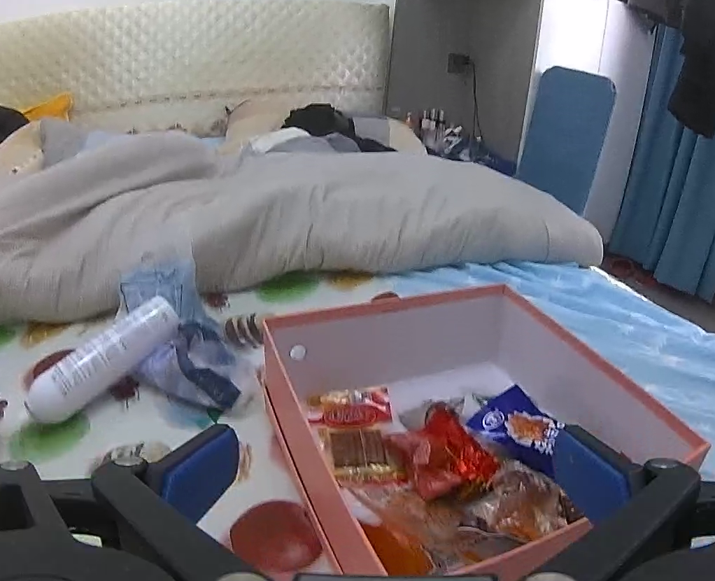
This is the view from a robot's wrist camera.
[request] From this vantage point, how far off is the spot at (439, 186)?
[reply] 102.5cm
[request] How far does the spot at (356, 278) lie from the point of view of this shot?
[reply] 90.9cm
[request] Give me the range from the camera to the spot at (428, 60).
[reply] 214.3cm
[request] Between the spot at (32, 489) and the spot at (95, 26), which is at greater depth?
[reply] the spot at (95, 26)
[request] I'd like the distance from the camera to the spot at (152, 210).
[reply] 81.4cm
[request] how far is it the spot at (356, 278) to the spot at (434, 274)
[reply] 13.8cm
